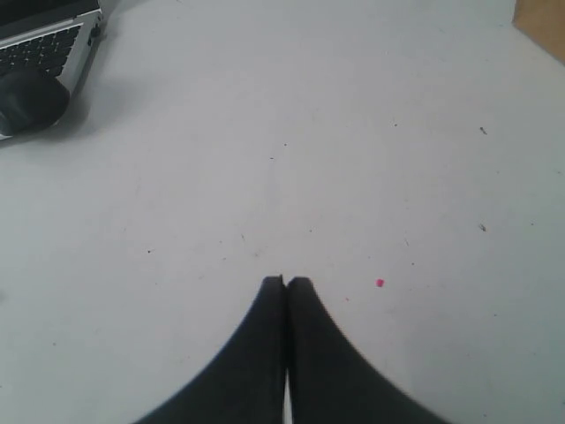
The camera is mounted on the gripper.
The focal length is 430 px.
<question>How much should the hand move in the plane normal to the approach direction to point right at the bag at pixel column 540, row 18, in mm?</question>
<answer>168 mm to the right and 78 mm up</answer>
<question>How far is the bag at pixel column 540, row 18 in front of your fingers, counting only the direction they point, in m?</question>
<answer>0.208 m</answer>
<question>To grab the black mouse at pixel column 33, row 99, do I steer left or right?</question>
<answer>left</answer>
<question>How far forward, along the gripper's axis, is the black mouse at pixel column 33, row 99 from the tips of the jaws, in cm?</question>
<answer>29.2 cm</answer>
